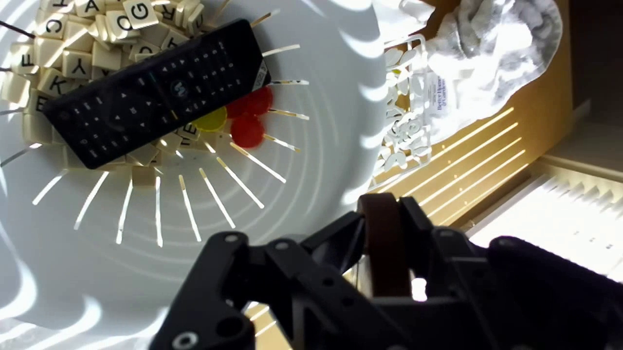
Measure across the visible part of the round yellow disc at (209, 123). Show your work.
Real size ≈ 2.5 cm
Edge pixels: (199, 129), (226, 116)
Apparent size = √((226 − 199)² + (129 − 116)²) = 30 px
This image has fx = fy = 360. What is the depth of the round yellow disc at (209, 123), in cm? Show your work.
Depth = focal length × real size ÷ apparent size = 360 × 2.5 ÷ 30 = 30.0 cm
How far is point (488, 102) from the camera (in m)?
0.453
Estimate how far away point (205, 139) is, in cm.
30.6
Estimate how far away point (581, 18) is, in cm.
54.2
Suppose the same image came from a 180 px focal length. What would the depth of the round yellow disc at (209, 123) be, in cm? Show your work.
Depth = focal length × real size ÷ apparent size = 180 × 2.5 ÷ 30 = 15.0 cm
